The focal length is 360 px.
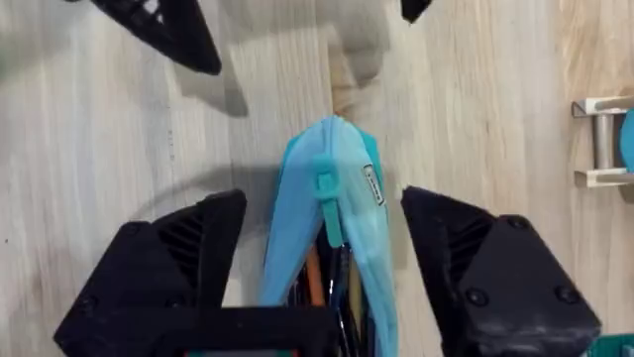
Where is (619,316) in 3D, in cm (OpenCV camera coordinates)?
(29.8, 14.4, 36.2)

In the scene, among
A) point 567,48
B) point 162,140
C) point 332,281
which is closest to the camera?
point 332,281

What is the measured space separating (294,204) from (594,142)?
0.308 m

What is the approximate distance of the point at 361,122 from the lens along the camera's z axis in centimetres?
32.3

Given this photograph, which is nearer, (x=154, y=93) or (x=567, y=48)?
(x=154, y=93)

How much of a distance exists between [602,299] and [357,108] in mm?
311

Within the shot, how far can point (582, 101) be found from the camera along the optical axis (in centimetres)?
33.8

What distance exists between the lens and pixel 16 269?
0.287m

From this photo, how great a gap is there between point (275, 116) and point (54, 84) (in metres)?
0.176

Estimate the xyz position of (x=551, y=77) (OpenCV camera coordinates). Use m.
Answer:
(0.221, -0.092, 0.347)

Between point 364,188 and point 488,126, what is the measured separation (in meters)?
0.156

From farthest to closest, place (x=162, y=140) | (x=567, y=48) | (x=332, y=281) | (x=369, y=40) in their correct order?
(x=567, y=48) > (x=369, y=40) > (x=162, y=140) > (x=332, y=281)

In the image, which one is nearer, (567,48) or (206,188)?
(206,188)

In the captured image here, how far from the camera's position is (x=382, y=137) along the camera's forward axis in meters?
0.326

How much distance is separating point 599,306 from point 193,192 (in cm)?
40.5

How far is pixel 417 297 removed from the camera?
1.093 feet

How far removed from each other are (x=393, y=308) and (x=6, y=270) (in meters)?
0.301

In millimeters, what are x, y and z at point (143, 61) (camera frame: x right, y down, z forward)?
(-146, -91, 297)

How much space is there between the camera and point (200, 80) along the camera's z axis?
11.95 inches

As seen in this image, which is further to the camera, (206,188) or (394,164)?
(394,164)

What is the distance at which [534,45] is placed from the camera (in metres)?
0.344

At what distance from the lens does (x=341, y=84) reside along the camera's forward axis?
0.320 meters

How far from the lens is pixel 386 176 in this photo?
1.073 feet
